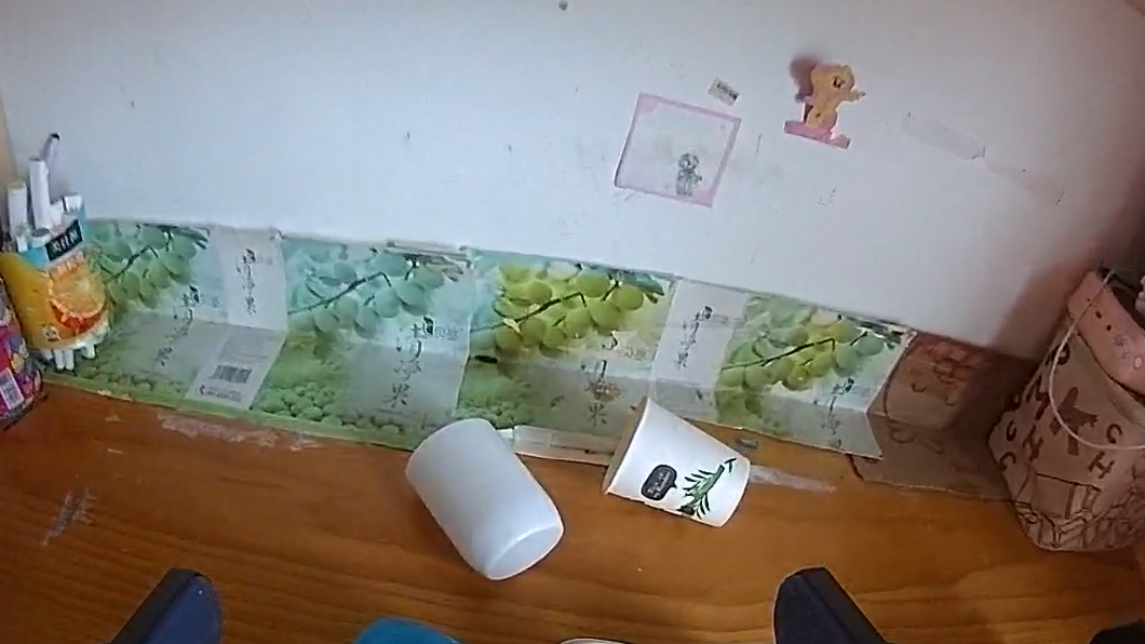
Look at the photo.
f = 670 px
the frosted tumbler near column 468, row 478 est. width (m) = 0.06
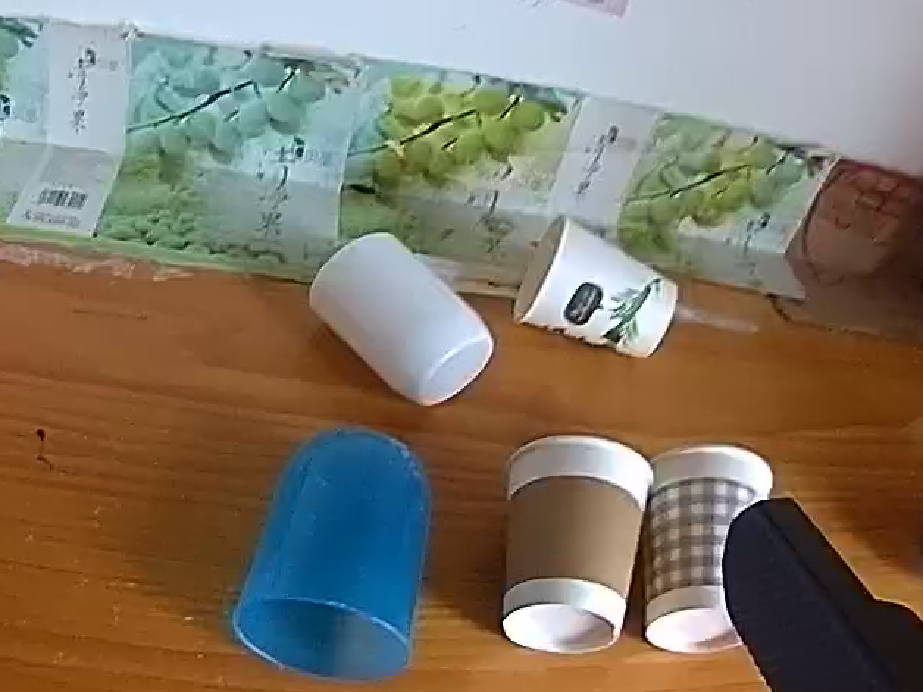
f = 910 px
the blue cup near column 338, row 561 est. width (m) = 0.07
